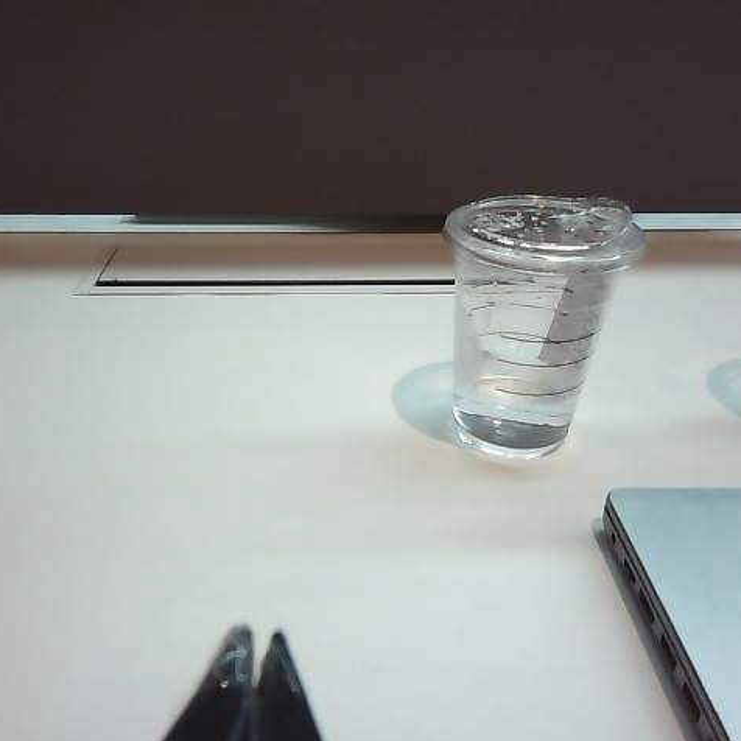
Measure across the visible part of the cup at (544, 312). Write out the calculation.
Actual span ≈ 14.0 cm
Opposite edges: (544, 196), (544, 453)
Span in the image = 453 - 196 = 257 px
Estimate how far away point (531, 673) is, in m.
0.27
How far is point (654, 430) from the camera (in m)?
0.42
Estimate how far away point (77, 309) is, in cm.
56.3
